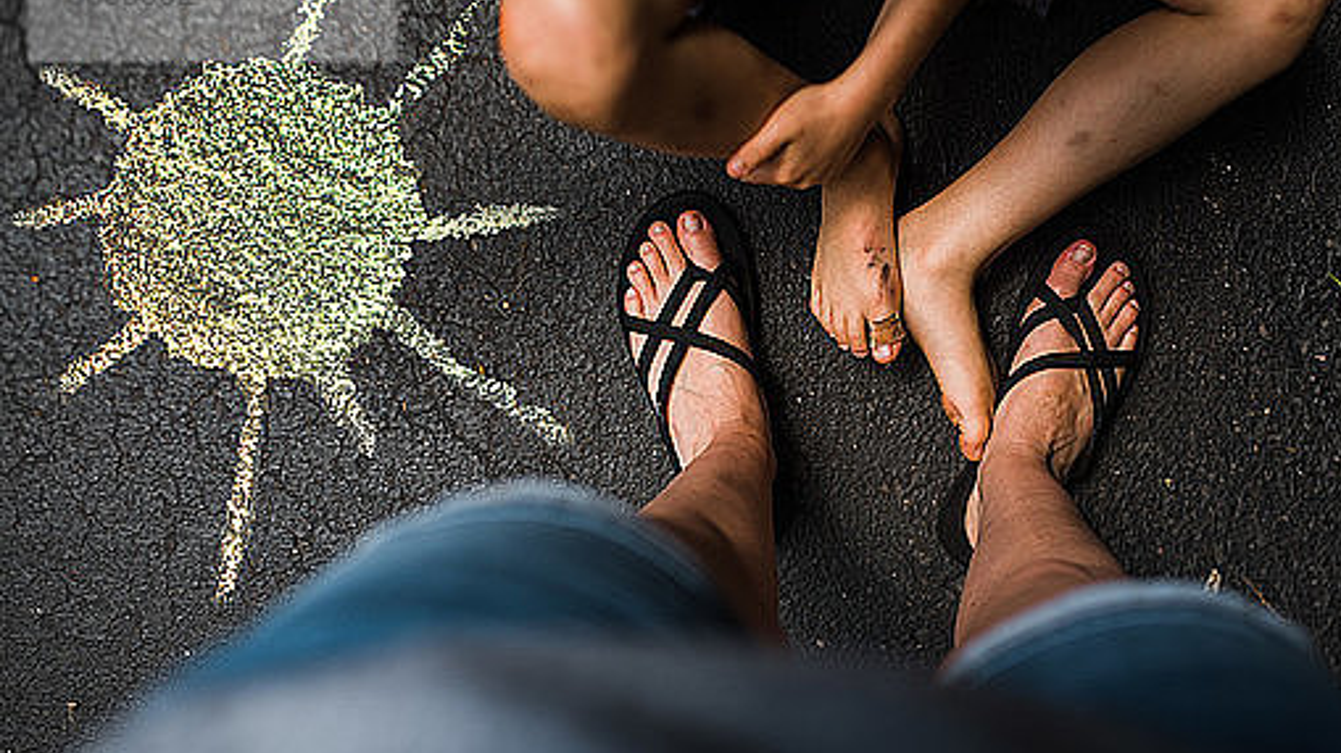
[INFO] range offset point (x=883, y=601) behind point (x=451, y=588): 41.9 cm
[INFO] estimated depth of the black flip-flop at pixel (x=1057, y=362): 103.2 cm
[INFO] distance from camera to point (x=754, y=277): 106.2 cm
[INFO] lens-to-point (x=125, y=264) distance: 104.4 cm
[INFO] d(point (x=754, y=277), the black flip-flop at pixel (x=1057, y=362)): 21.3 cm
